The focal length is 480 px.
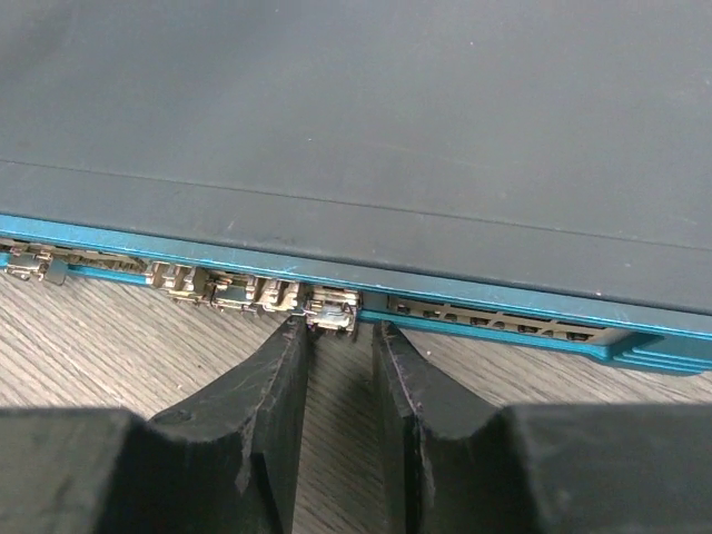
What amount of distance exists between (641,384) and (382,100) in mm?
113

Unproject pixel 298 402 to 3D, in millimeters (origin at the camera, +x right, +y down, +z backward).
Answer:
(-15, 36, -127)

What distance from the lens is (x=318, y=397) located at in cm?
14.6

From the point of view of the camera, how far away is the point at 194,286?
129 millimetres

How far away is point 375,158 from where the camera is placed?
12.7 centimetres

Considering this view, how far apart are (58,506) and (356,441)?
0.12m

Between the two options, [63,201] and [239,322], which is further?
[239,322]

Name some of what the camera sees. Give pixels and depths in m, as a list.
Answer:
- single plug [333, 308]: 0.132 m

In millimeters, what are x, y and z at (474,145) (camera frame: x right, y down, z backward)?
(31, -32, -127)

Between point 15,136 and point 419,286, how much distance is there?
12.2 centimetres

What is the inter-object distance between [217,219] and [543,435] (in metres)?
0.10

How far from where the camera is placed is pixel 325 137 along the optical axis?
0.13 meters

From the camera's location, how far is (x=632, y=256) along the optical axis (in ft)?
0.37

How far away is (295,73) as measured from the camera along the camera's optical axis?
0.14m

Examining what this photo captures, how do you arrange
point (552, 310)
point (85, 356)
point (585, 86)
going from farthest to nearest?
point (85, 356)
point (585, 86)
point (552, 310)

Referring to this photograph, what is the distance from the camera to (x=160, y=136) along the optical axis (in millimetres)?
133

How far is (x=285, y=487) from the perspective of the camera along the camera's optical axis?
102mm

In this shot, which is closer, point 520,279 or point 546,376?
point 520,279
